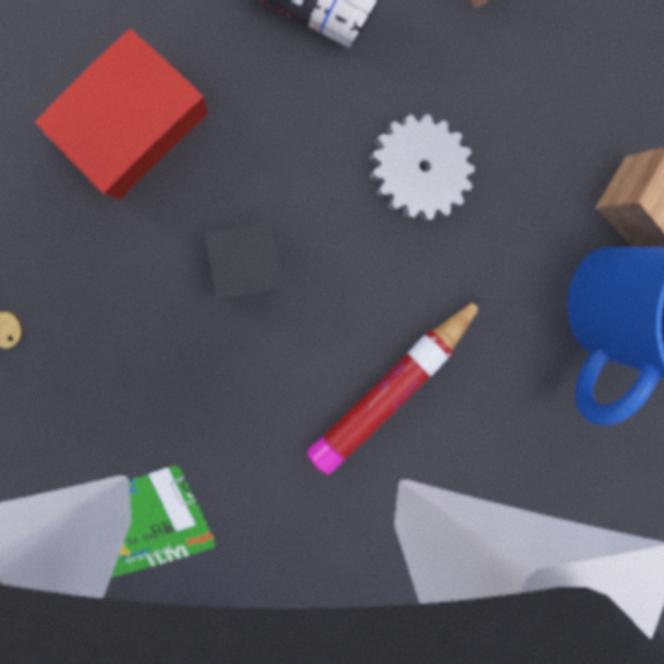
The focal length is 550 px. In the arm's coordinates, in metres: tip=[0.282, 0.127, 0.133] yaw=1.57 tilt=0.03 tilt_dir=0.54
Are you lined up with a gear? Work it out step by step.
Gear: pixel (408, 174)
Going straight down, the gripper lands at: (261, 386)
Gap right in the picture ≈ 0.071 m
Gap up in the picture ≈ 0.109 m
Picture right, in the arm's axes = (cos(yaw), sin(yaw)) = (cos(1.57), sin(1.57)) = (0.001, 1.000)
Picture up, in the arm's axes = (-sin(yaw), cos(yaw)) = (-1.000, 0.001)
Move = gap right × picture right + gap up × picture up = 0.071 × (0.001, 1.000) + 0.109 × (-1.000, 0.001) = (-0.109, 0.071) m
Goal = tip + move = (0.282, 0.127) + (-0.109, 0.071) = (0.173, 0.198) m
Distance to move = √((-0.109)² + 0.071²) = 0.130 m
Lined up (within 0.02 m)? 0.130 ≥ 0.02, so no
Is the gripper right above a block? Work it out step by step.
Block: pixel (122, 115)
Going straight down, the gripper lands at: (261, 386)
Gap right in the picture ≈ -0.065 m
Gap up in the picture ≈ 0.132 m
Picture right, in the arm's axes = (cos(yaw), sin(yaw)) = (cos(1.57), sin(1.57)) = (0.001, 1.000)
Picture up, in the arm's axes = (-sin(yaw), cos(yaw)) = (-1.000, 0.001)
Move = gap right × picture right + gap up × picture up = -0.065 × (0.001, 1.000) + 0.132 × (-1.000, 0.001) = (-0.132, -0.065) m
Goal = tip + move = (0.282, 0.127) + (-0.132, -0.065) = (0.150, 0.062) m
Distance to move = √((-0.132)² + (-0.065)²) = 0.147 m
Lined up (within 0.02 m)? 0.147 ≥ 0.02, so no
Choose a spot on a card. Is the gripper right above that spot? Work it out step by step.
Card: pixel (161, 522)
Going straight down, the gripper lands at: (261, 386)
Gap right in the picture ≈ -0.055 m
Gap up in the picture ≈ -0.080 m
Picture right, in the arm's axes = (cos(yaw), sin(yaw)) = (cos(1.57), sin(1.57)) = (0.001, 1.000)
Picture up, in the arm's axes = (-sin(yaw), cos(yaw)) = (-1.000, 0.001)
Move = gap right × picture right + gap up × picture up = -0.055 × (0.001, 1.000) + (-0.080) × (-1.000, 0.001) = (0.080, -0.055) m
Goal = tip + move = (0.282, 0.127) + (0.080, -0.055) = (0.362, 0.072) m
Distance to move = √(0.080² + (-0.055)²) = 0.097 m
Lined up (within 0.02 m)? 0.097 ≥ 0.02, so no
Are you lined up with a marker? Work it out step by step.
Marker: pixel (391, 391)
Going straight down, the gripper lands at: (261, 386)
Gap right in the picture ≈ 0.065 m
Gap up in the picture ≈ 0.002 m
Picture right, in the arm's axes = (cos(yaw), sin(yaw)) = (cos(1.57), sin(1.57)) = (0.001, 1.000)
Picture up, in the arm's axes = (-sin(yaw), cos(yaw)) = (-1.000, 0.001)
Move = gap right × picture right + gap up × picture up = 0.065 × (0.001, 1.000) + 0.002 × (-1.000, 0.001) = (-0.002, 0.065) m
Goal = tip + move = (0.282, 0.127) + (-0.002, 0.065) = (0.280, 0.192) m
Distance to move = √((-0.002)² + 0.065²) = 0.065 m
Lined up (within 0.02 m)? 0.065 ≥ 0.02, so no
